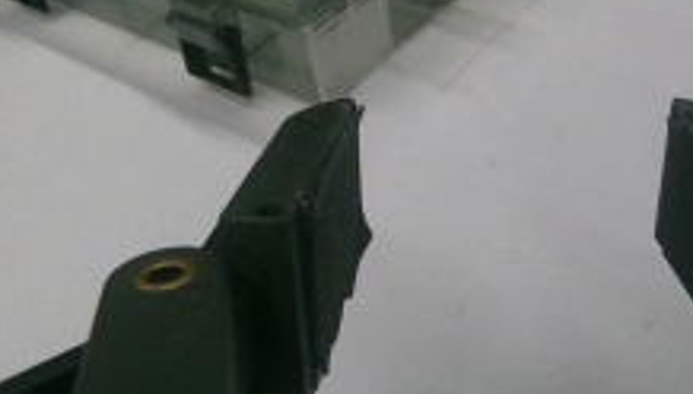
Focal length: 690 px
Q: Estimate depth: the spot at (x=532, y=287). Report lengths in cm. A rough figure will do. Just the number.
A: 16
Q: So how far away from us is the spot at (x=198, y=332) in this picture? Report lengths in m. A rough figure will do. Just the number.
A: 0.07
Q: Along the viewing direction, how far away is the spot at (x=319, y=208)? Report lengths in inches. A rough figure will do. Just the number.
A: 3
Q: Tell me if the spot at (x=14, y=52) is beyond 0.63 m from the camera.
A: no
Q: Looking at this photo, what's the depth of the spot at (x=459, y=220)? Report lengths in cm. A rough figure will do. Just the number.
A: 18
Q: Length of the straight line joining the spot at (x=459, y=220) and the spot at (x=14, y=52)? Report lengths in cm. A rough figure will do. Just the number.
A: 19
